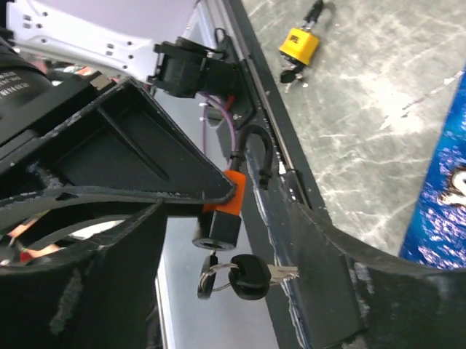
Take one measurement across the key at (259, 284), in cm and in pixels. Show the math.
Actual span ≈ 2.0 cm
Edge pixels: (255, 300), (265, 263)
Apparent span = √((265 - 255)² + (300 - 263)²) = 38 px
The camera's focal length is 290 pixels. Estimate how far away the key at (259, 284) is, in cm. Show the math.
Distance = focal length · actual span / apparent span = 290 · 2.0 / 38 = 15.3 cm
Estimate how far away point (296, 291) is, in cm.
37.3
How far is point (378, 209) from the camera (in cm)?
29.4
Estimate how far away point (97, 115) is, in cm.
13.9
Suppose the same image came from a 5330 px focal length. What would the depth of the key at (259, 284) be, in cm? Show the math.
Distance = focal length · actual span / apparent span = 5330 · 2.0 / 38 = 280.5 cm
